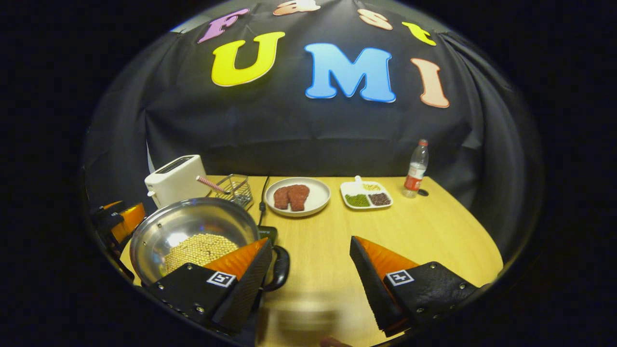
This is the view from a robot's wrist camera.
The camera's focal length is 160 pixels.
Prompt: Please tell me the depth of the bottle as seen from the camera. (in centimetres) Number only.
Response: 42.0

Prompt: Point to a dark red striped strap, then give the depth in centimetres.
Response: Not in frame

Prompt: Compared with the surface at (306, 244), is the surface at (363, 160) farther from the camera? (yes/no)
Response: Yes

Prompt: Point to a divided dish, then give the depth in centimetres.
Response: (366, 195), 47.2 cm

